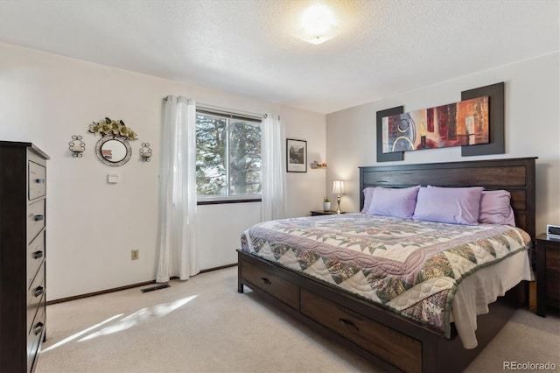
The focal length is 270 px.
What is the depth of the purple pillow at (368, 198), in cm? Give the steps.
Opposite edges: (369, 187), (362, 212)
Real span ≈ 38.1 cm
Apparent span = sqrt((369 - 362)^2 + (212 - 187)^2) = 26 px
Distance = focal length * real span / apparent span = 270 * 38.1 / 26 = 395.7 cm
